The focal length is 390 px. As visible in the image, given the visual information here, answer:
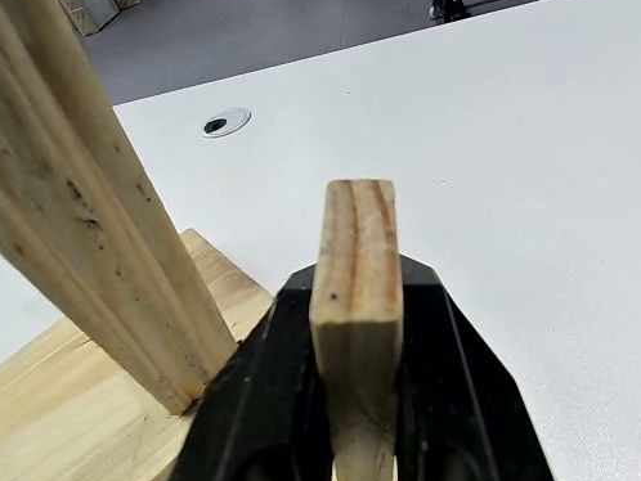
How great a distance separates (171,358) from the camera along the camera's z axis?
151 mm

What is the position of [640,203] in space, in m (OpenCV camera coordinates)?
(0.171, -0.020, 0.196)

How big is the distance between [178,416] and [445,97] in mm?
287

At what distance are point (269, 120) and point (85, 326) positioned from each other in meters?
0.281

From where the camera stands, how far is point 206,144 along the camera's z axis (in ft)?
1.242

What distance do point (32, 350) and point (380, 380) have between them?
225 millimetres

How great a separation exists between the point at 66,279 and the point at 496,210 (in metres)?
0.207

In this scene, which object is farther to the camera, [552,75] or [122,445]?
[552,75]

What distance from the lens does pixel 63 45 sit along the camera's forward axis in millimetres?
93

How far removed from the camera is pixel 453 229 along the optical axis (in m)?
0.223

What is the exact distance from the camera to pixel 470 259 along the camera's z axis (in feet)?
0.679

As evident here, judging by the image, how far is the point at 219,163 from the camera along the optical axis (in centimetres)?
35.0

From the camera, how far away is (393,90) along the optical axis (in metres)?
0.342

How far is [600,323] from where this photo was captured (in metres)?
0.165

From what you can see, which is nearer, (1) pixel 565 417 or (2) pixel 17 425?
(1) pixel 565 417

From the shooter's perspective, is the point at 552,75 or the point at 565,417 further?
the point at 552,75

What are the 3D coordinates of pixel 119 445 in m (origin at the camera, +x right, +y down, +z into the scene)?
(-0.082, 0.084, 0.166)
